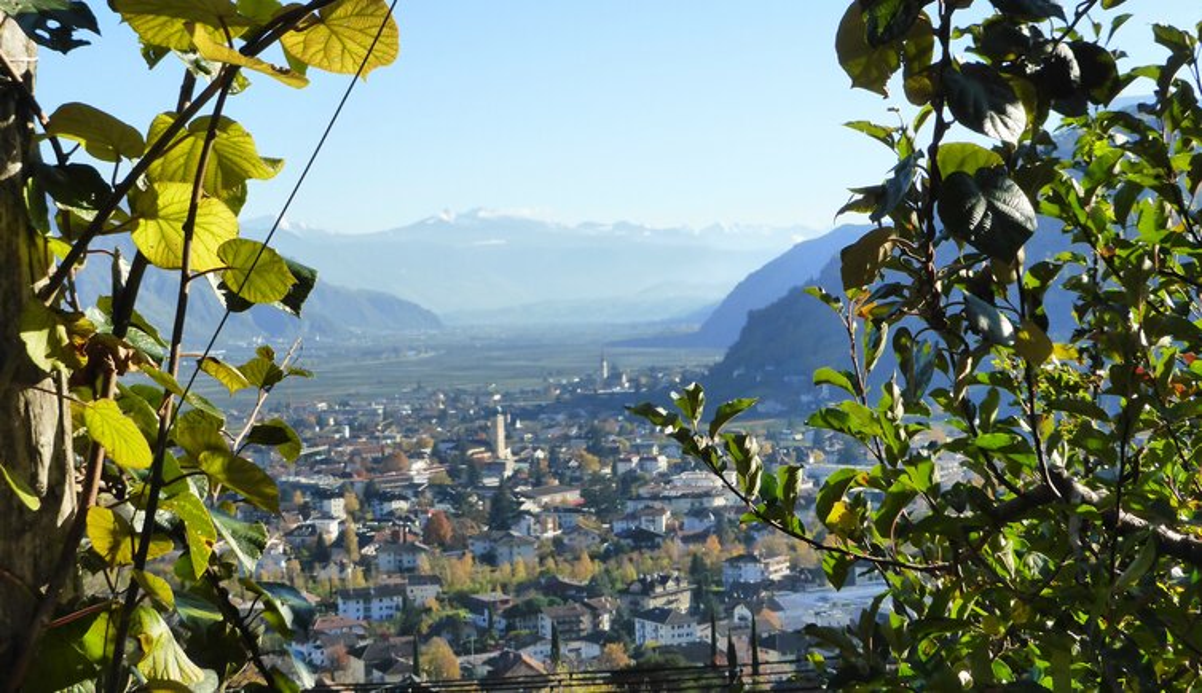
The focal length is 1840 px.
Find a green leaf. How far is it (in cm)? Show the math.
Position in the image: (222, 156)
Edge pixels: (147, 139), (279, 169)
Apparent size = √((279 − 147)² + (169 − 139)²) = 135 px
Actual size ≈ 12.6 cm
Distance from the camera = focal length × actual size ÷ apparent size = 1840 × 12.6 ÷ 135 = 171.7 cm
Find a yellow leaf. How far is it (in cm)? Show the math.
Position in the image: (243, 59)
Edge pixels: (192, 37), (306, 85)
Apparent size = √((306 − 192)² + (85 − 37)²) = 124 px
Actual size ≈ 11.4 cm
Distance from the camera = focal length × actual size ÷ apparent size = 1840 × 11.4 ÷ 124 = 169.2 cm
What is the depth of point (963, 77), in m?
1.70
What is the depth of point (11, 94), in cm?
169.6
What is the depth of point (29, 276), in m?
1.70
